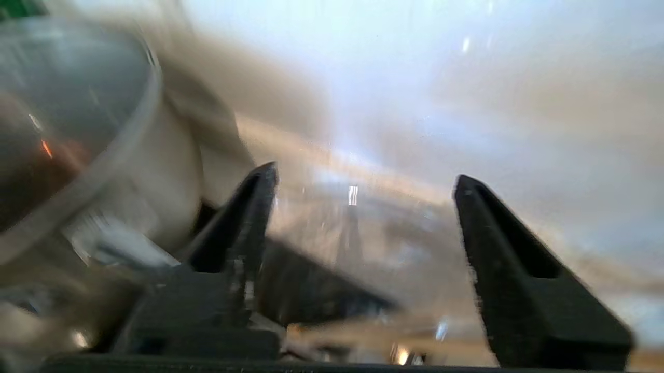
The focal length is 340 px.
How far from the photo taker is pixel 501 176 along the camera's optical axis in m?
0.225

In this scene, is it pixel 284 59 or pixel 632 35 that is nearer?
pixel 632 35

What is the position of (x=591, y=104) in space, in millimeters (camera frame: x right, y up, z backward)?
(128, 43, -168)

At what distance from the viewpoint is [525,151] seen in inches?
8.06

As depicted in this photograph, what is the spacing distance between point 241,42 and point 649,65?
24.4cm

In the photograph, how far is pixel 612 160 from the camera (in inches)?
7.02

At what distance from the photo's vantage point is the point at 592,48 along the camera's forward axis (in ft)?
0.497

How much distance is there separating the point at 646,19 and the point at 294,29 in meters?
0.181

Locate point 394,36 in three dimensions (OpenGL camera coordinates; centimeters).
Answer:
(3.4, 8.9, -19.3)

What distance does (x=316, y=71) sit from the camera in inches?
9.52

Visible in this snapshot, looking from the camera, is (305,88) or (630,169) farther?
(305,88)

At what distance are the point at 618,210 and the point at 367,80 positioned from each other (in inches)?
6.57

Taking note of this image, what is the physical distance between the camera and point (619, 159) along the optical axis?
17.6 cm

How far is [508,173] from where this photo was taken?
0.724ft

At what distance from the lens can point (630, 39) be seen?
0.143m

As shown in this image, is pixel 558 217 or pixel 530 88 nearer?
pixel 530 88

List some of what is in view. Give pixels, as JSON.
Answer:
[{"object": "clear glass bowl", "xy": [67, 129]}]

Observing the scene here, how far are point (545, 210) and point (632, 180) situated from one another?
0.048 meters
